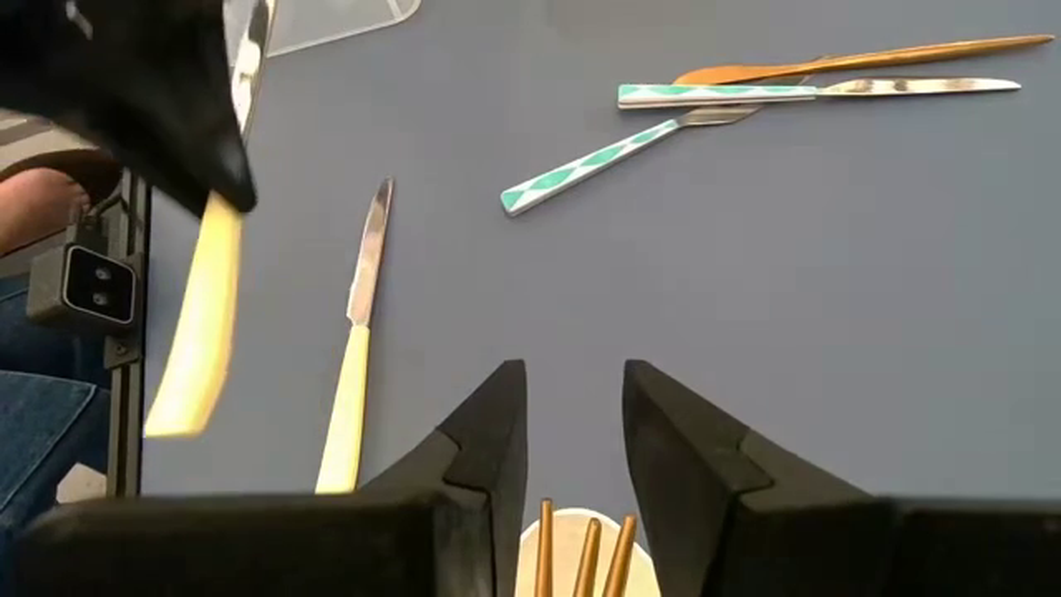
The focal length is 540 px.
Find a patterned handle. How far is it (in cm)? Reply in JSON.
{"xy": [528, 193], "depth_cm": 33.5}
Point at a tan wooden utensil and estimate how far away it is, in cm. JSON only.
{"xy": [731, 73], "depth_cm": 34.6}
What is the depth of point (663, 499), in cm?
8.7
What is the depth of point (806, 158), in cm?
31.8
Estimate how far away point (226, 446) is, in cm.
31.9
